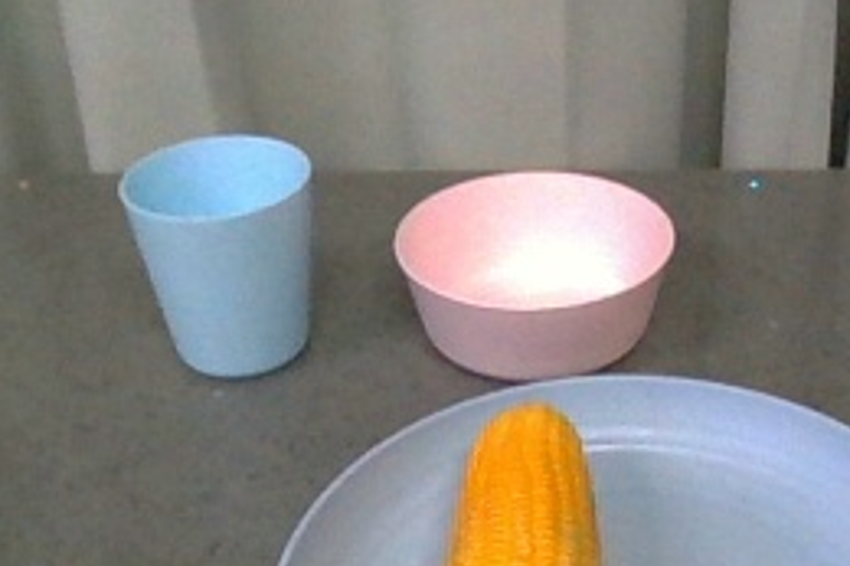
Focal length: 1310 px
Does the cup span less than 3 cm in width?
No
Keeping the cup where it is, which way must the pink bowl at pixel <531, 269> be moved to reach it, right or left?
Left
